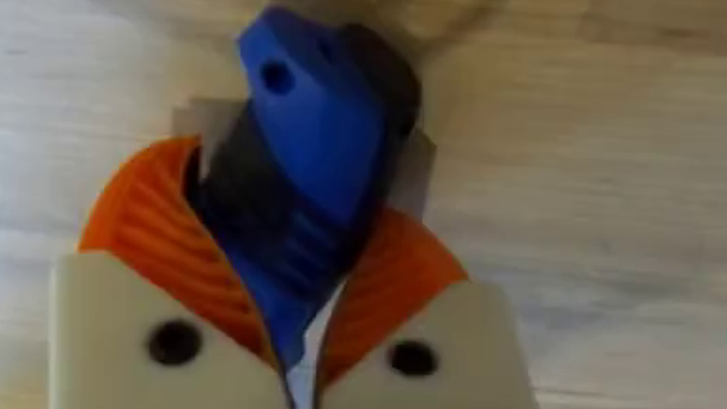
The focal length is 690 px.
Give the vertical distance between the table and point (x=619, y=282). 0.0 cm
